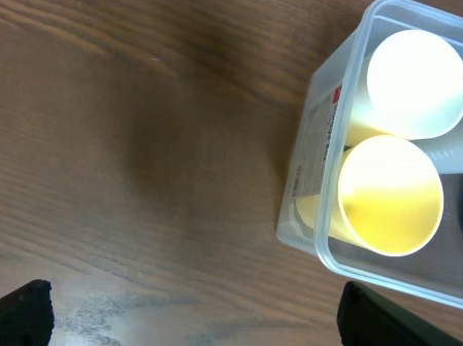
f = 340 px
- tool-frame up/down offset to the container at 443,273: down 0.142 meters
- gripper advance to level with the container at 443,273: 0.169 meters
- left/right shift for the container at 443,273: right 0.236 meters
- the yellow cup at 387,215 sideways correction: right 0.150 meters
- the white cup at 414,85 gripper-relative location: right 0.153 meters; up 0.030 meters; forward 0.162 meters
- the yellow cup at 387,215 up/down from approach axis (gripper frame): down 0.064 meters
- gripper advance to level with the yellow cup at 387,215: 0.146 meters
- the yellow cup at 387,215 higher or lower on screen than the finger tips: higher
